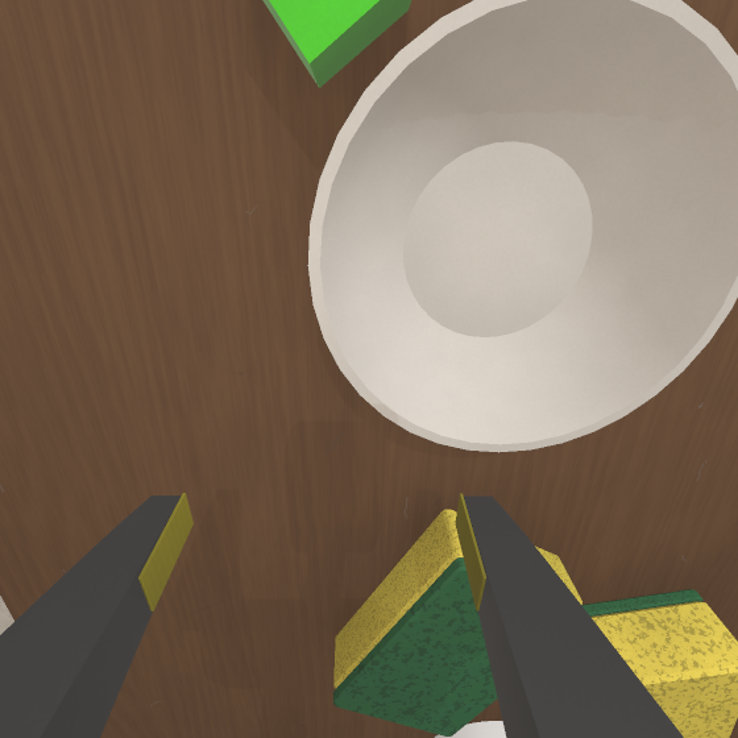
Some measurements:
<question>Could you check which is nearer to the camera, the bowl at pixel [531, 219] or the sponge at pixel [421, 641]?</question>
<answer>bowl</answer>
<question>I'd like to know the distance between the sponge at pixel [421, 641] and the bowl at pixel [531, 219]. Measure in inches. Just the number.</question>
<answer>6.7</answer>
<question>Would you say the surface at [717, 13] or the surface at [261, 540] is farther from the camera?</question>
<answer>surface at [261, 540]</answer>
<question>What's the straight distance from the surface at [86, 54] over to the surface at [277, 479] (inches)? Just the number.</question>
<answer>5.9</answer>
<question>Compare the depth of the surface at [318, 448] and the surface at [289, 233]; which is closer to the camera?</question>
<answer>surface at [289, 233]</answer>
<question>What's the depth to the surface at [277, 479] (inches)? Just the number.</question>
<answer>6.9</answer>
